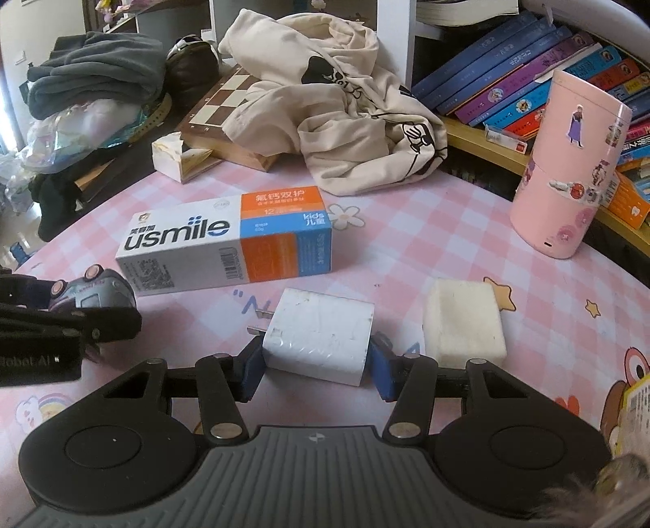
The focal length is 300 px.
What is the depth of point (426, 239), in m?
0.237
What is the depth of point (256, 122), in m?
0.250
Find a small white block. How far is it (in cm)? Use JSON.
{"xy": [461, 325], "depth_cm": 14.7}
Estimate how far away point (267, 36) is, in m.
0.240
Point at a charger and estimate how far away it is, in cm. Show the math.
Pixel: (317, 334)
Opposite edges: (268, 326), (368, 345)
Span in the image = √((368 - 268)² + (345 - 326)²) = 102 px
True span ≈ 4.6 cm
Depth = focal length × true span / span in the image = 300 × 4.6 / 102 = 13.5 cm
